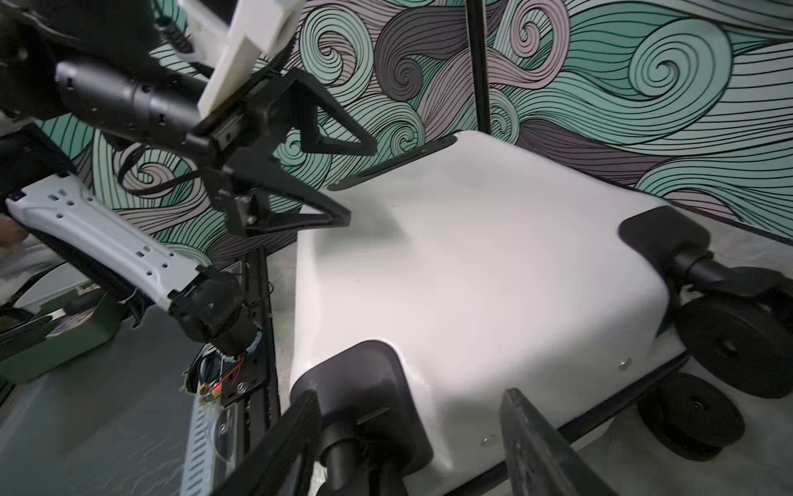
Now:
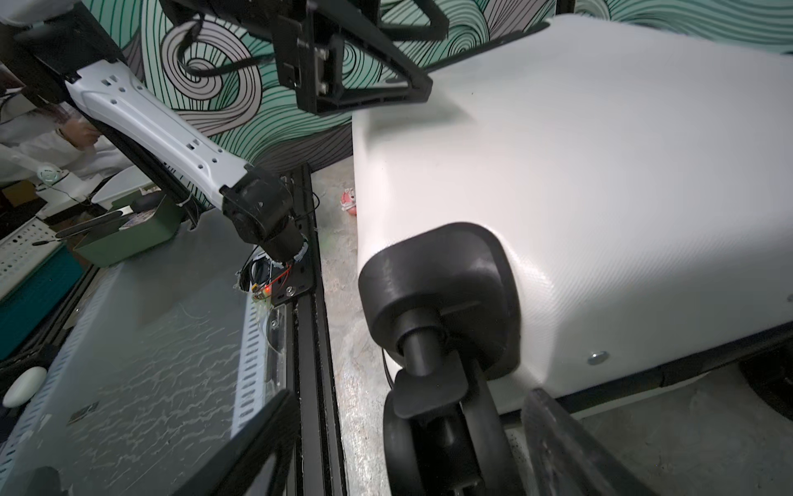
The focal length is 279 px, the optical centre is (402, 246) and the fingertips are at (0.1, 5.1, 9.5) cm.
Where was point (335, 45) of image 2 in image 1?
[255, 192]
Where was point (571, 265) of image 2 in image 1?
[452, 373]
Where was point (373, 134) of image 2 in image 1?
[311, 246]
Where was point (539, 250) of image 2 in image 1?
[429, 362]
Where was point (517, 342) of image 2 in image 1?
[425, 438]
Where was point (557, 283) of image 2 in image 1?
[440, 391]
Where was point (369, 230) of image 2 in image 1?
[301, 346]
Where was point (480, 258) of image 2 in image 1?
[384, 372]
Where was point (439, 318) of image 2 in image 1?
[356, 428]
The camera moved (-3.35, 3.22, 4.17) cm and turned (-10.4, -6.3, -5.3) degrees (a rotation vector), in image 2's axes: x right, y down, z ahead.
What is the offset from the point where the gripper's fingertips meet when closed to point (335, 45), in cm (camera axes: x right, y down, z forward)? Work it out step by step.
Same point in image 1: (255, 192)
Lens distortion: small, but non-square pixels can throw off triangulation
Estimated depth ≈ 17.0 cm
Right of the camera ≈ -4.1 cm
Down from the camera ≈ -11.4 cm
From the fingertips = (right, down, depth) − fingertips = (-4.1, -11.4, 17.0) − (0.1, 5.1, 9.5) = (-4.2, -16.5, 7.5) cm
Is that point where the fingertips would close? no
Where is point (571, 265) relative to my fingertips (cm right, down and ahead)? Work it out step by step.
Same point in image 1: (452, 373)
Lens distortion: small
Corrected for the turn = (452, 373) rotated by (10.4, 6.3, 5.3) degrees = (471, 323)
Parallax in x = 471 − 571 = -100 px
Pixels from centre = 471 − 402 = 69 px
Depth = (focal length × move right − pixels from centre × move ahead) ÷ parallax = (279 × (-3.35) − 69 × 4.17) ÷ (-100) = (-934.65 − 287.73) ÷ (-100) = -1222.38 ÷ (-100) = 12.2 cm
Right of the camera = (x − centre x) × depth ÷ focal length = (571 − 402) × 12.2 ÷ 279 = 7.4 cm
Down from the camera = (y − centre y) × depth ÷ focal length = (265 − 246) × 12.2 ÷ 279 = 0.8 cm
From the fingertips = (right, down, depth) − fingertips = (7.4, 0.8, 12.2) − (0.1, 5.1, 9.5) = (7.3, -4.3, 2.7) cm
Is that point where the fingertips would close? no
